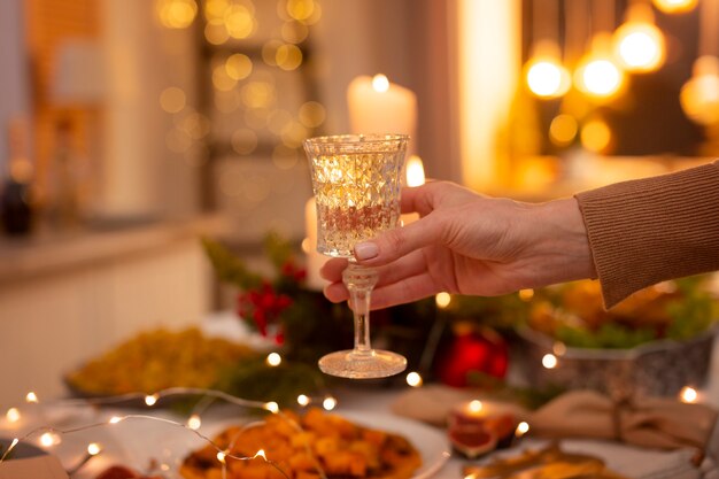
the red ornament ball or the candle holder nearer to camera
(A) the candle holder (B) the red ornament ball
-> (A) the candle holder
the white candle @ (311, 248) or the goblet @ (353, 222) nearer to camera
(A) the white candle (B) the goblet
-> (B) the goblet
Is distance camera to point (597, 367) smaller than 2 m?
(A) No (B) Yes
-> (B) Yes
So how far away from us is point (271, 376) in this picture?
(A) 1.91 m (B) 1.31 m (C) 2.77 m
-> (B) 1.31 m
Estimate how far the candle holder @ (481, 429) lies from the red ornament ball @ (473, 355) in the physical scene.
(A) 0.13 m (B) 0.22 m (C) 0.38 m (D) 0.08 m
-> (B) 0.22 m
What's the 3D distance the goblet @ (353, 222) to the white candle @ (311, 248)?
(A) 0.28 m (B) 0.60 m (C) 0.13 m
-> (A) 0.28 m
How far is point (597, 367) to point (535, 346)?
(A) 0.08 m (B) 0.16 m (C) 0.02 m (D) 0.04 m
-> (A) 0.08 m
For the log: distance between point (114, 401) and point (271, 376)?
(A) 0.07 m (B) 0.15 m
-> (B) 0.15 m
